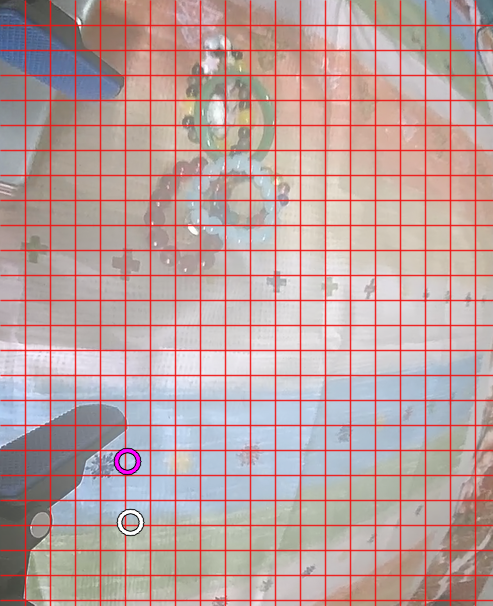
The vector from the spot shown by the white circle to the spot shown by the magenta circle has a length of 5.7 cm.
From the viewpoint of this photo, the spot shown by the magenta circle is 24.2 cm away.
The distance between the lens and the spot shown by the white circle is 24.8 cm.
